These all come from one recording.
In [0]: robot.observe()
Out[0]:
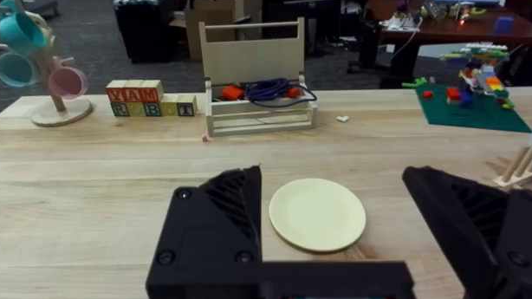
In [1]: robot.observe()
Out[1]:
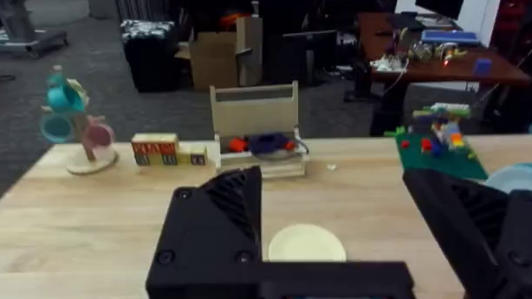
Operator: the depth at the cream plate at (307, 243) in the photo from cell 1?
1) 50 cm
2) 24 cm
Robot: 1)
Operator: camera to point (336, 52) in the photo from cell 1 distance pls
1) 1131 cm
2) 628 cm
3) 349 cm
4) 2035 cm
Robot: 3)
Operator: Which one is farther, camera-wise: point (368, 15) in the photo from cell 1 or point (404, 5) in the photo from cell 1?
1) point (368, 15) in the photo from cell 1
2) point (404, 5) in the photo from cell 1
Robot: 2)
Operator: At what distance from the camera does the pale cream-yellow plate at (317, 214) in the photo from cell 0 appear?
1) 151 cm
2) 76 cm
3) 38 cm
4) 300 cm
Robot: 3)
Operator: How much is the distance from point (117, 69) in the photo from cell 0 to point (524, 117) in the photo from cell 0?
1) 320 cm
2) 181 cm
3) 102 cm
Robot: 1)
